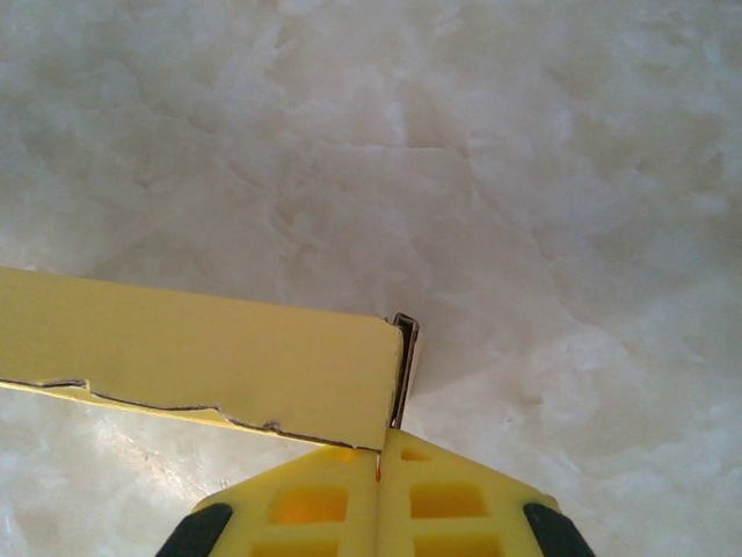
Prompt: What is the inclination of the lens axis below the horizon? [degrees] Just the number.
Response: 81

